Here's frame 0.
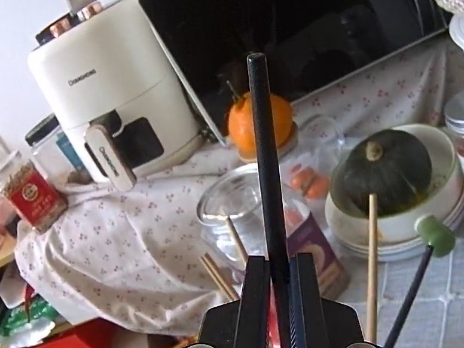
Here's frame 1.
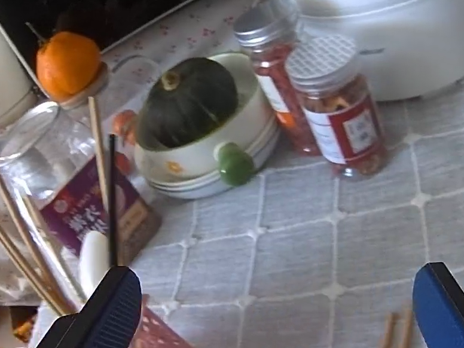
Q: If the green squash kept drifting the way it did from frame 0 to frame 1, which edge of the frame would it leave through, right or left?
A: Left.
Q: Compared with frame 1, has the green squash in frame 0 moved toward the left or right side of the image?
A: Right.
